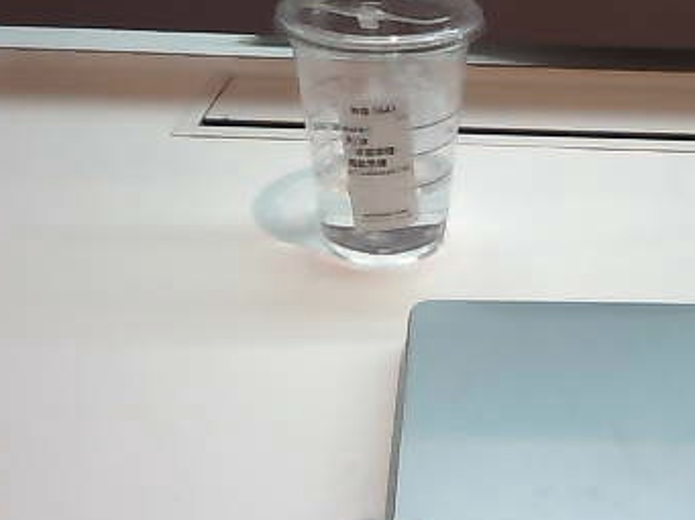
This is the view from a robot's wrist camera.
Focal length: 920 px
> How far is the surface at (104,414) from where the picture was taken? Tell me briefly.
Approximately 38.1cm.
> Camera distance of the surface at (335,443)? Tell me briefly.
Somewhere near 35.9cm.
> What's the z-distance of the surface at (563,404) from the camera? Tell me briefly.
33.6cm, roughly.
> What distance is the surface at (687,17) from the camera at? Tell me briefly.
Roughly 65.3cm.
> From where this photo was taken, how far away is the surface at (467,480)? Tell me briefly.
About 30.8cm from the camera.
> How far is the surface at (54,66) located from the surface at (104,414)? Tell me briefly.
Best guess: 43.1cm.
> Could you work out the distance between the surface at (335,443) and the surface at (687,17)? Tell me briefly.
Best guess: 46.2cm.
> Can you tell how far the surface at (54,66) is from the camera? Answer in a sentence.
I'd estimate 73.7cm.
